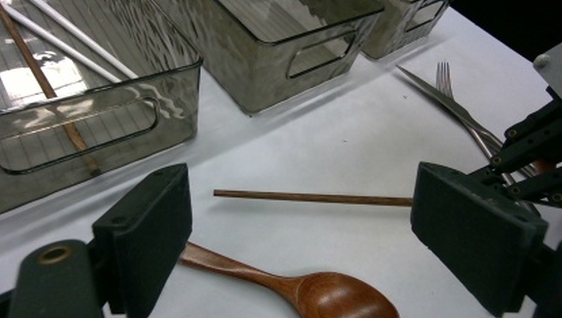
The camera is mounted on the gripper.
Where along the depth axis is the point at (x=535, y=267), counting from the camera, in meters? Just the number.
0.062
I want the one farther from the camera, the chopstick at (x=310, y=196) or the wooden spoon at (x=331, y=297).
chopstick
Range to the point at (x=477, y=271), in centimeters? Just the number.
7.3
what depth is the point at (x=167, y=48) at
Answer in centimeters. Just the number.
21.7
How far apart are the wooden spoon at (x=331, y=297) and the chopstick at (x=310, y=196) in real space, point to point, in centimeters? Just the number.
7.2
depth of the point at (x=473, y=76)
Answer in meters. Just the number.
0.396
